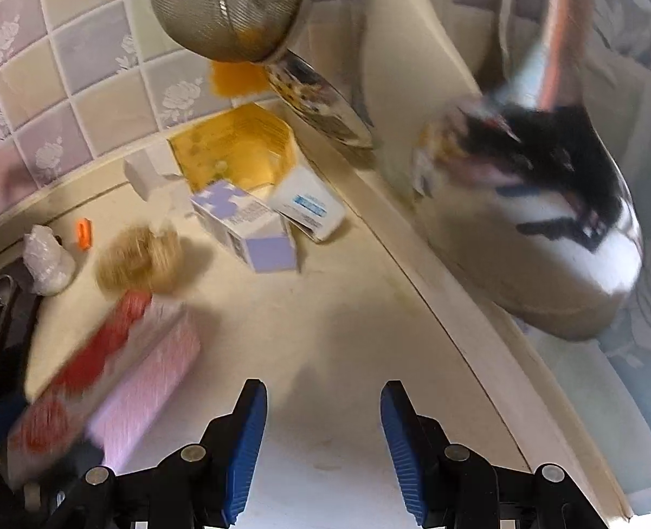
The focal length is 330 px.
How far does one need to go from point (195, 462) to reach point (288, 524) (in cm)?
10.6

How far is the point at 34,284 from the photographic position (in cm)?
26.0

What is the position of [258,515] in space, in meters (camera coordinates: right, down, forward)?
(-0.034, 0.126, 0.134)

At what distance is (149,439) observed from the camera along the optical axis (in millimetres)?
163

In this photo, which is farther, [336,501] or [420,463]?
[336,501]

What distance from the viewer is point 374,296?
0.763ft

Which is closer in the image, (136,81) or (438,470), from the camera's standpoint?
(438,470)

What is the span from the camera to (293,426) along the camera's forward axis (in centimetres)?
17.0

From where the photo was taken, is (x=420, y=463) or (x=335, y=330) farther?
(x=335, y=330)

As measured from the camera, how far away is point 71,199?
0.367m

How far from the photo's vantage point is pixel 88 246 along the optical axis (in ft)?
1.034

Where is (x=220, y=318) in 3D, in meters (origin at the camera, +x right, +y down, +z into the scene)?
(-0.074, 0.038, 0.228)

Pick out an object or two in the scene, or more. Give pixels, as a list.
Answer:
- ladle (318, 99)
- shiny kettle (540, 207)

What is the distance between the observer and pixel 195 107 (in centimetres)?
37.5

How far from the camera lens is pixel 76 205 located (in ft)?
1.224

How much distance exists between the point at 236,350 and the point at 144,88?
13.72 inches

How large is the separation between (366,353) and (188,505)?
159 millimetres
